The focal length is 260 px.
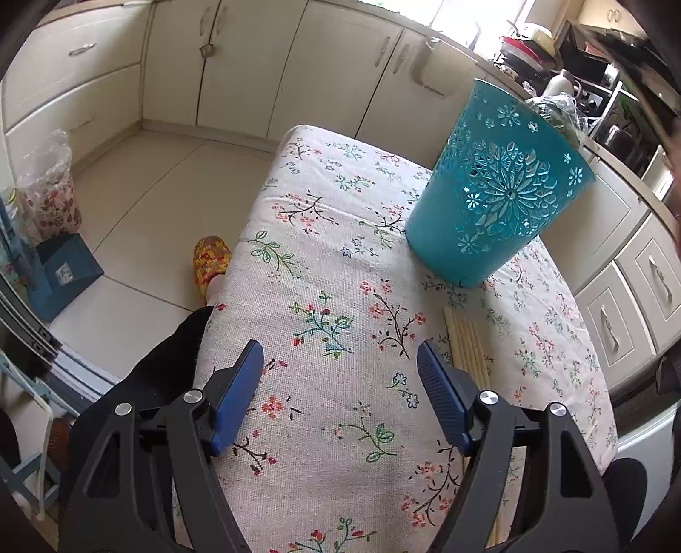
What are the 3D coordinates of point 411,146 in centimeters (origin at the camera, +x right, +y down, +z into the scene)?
(31.7, -55.9, 99.8)

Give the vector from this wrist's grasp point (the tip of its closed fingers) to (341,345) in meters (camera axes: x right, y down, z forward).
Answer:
(0.002, 0.005, 0.017)

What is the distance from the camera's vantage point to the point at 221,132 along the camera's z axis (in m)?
1.00

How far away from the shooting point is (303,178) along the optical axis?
0.789ft

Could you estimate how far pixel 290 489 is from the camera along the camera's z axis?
87 millimetres

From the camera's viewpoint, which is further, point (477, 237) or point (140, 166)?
point (140, 166)

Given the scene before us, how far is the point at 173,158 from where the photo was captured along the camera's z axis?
2.876ft

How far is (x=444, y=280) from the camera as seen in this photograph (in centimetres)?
22.3

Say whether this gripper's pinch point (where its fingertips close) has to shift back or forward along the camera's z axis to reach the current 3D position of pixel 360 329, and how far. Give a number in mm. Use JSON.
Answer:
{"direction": "forward", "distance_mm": 29}

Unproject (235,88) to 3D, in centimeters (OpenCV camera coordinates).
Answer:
(-43.7, -79.8, 83.9)

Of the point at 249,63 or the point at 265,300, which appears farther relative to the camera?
the point at 249,63

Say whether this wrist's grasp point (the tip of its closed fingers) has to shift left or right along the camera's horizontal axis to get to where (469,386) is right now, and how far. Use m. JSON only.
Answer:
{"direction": "right", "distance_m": 0.048}

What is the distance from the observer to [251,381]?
0.333 ft

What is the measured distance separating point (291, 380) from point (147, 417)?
75 millimetres

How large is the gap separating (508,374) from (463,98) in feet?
3.50

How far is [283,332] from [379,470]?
3.60 inches

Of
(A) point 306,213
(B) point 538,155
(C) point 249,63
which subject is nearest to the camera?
(B) point 538,155

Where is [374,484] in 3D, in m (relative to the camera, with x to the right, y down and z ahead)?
(0.018, 0.104, 0.100)

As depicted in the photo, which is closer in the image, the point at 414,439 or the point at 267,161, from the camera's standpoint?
the point at 414,439

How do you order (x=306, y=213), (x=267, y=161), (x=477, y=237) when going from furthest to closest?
(x=267, y=161) → (x=306, y=213) → (x=477, y=237)

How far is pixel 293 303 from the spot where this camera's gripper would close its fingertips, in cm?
3.9

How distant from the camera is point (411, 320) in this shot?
0.18 meters

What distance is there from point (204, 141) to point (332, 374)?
127.8 centimetres

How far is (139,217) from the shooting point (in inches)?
25.52

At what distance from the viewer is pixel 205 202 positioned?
782 mm

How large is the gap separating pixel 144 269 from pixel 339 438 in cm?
69.0

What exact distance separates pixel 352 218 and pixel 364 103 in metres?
0.92
